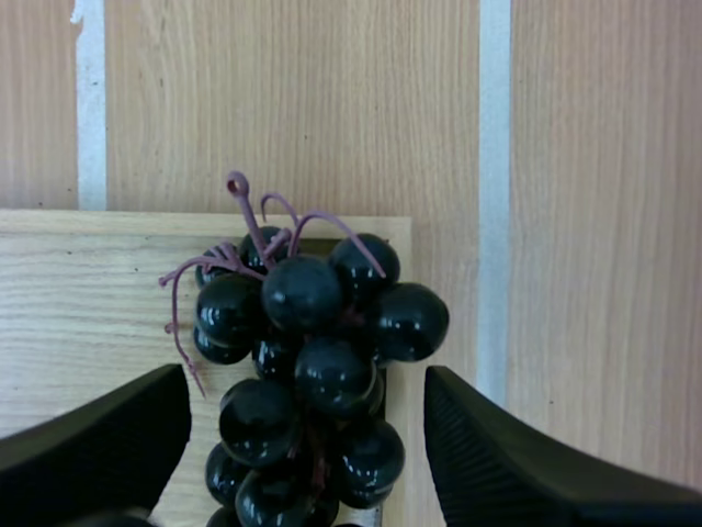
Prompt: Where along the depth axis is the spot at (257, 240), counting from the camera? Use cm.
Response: I'd say 12.3 centimeters.

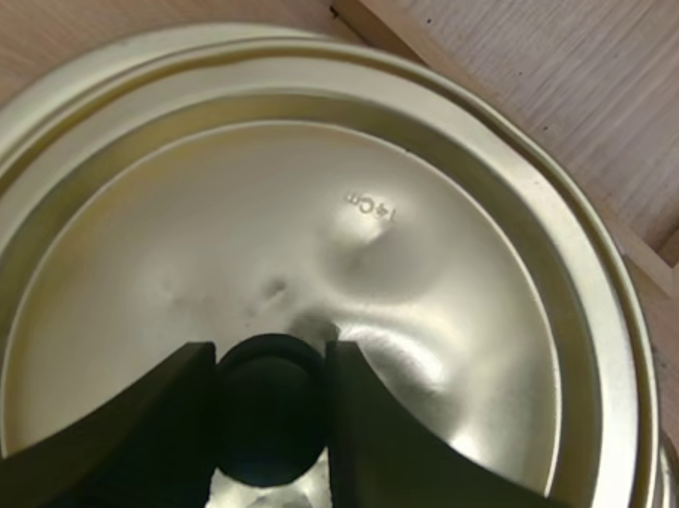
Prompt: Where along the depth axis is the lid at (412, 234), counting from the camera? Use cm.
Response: I'd say 14.2 centimeters.

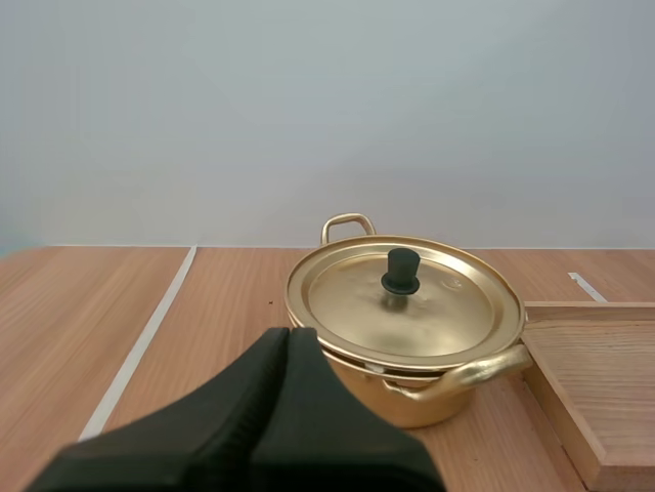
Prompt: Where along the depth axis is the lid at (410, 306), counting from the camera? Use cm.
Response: I'd say 27.3 centimeters.

